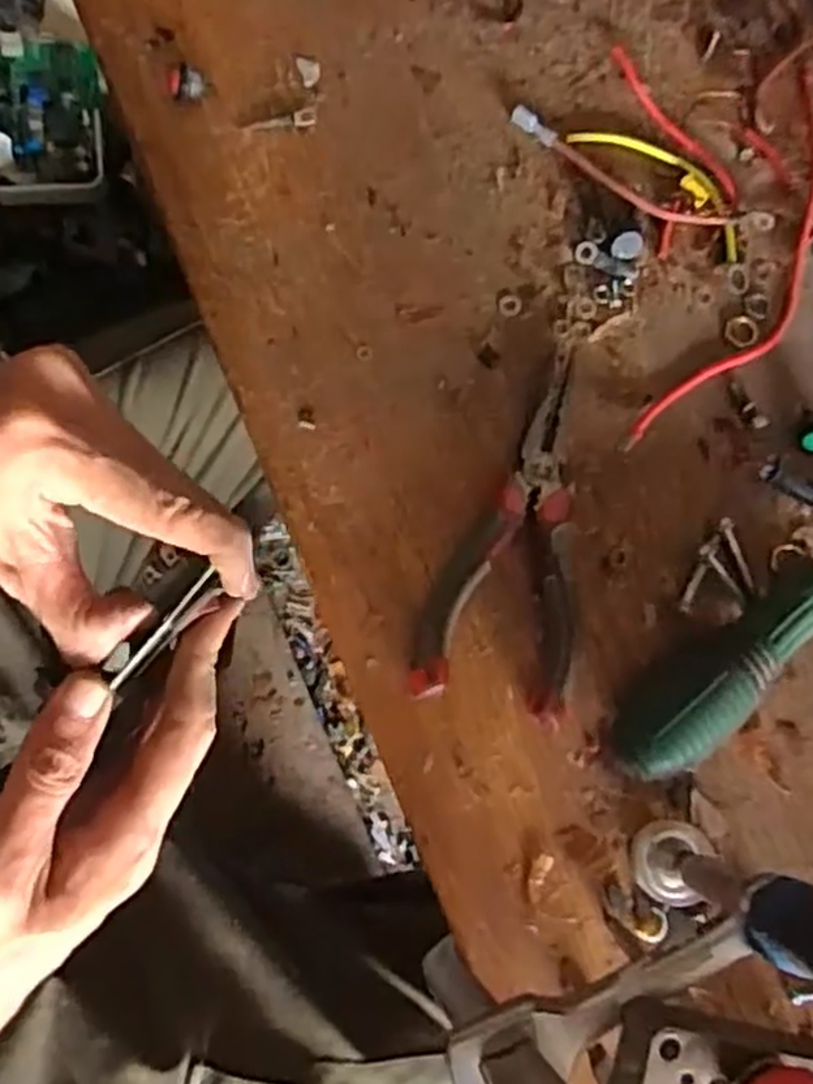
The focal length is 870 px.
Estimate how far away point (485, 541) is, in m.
0.341
